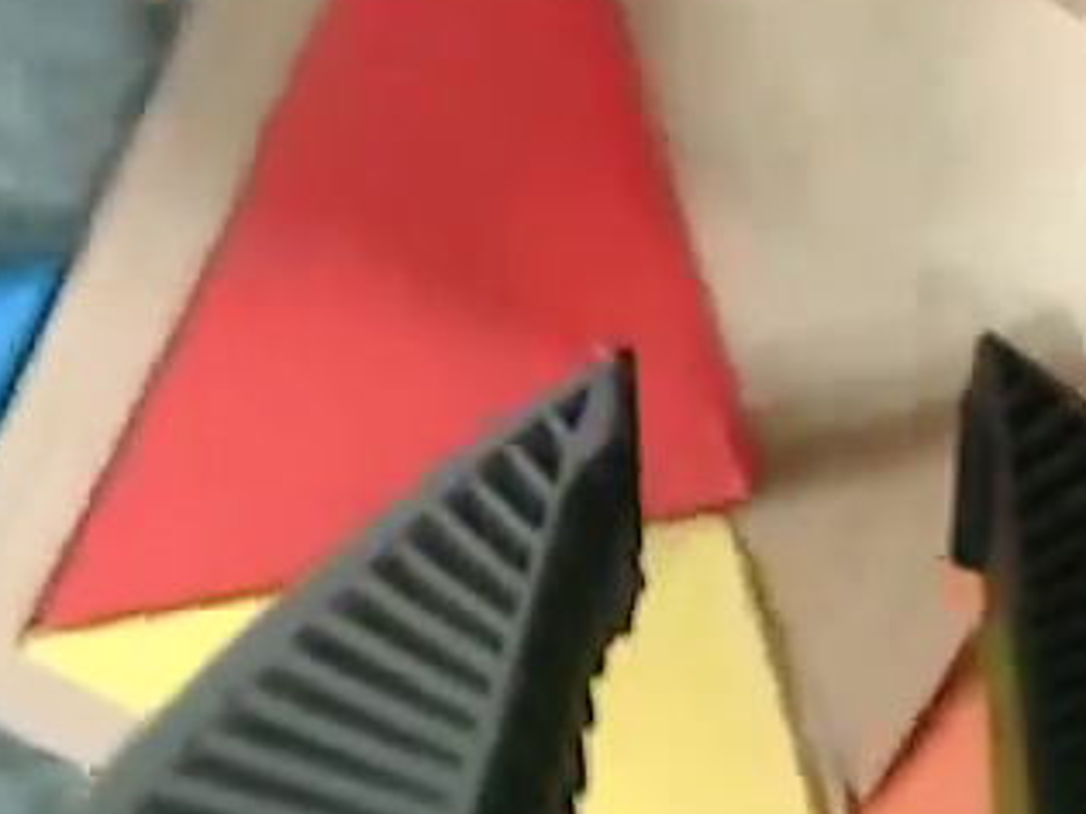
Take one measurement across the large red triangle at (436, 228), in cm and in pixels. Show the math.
Physical size ≈ 4.0 cm
Opposite edges: (264, 147), (726, 364)
Size in pixels = √((726 - 264)² + (364 - 147)²) = 510 px
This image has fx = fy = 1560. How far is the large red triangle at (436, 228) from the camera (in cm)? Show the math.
Depth = focal length × physical size / size in pixels = 1560 × 4.0 / 510 = 12.2 cm
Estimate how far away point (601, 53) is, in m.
0.118
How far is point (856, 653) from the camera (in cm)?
14.0
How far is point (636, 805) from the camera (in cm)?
14.4
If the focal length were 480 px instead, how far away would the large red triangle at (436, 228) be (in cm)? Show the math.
Depth = focal length × physical size / size in pixels = 480 × 4.0 / 510 = 3.8 cm
